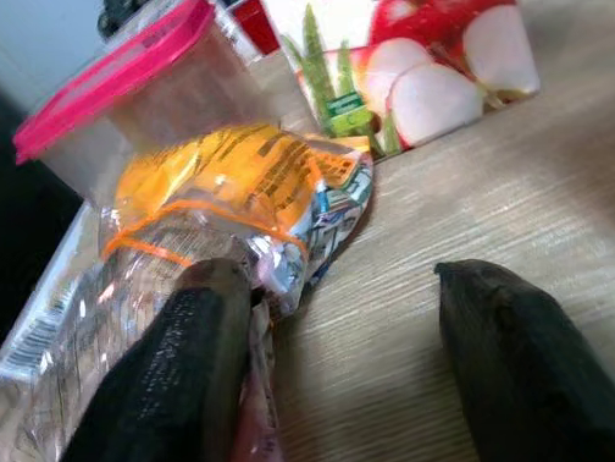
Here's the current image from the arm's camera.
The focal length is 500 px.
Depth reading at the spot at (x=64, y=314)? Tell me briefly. Its depth is about 12.7 cm.
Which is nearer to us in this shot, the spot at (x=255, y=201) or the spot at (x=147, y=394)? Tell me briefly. The spot at (x=147, y=394) is in front.
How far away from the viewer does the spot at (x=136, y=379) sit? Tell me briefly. Somewhere near 6.3 cm.
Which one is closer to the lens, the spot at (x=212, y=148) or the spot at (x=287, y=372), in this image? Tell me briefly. That's the spot at (x=287, y=372).
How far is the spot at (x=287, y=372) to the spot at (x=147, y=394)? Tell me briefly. Approximately 5.6 cm.
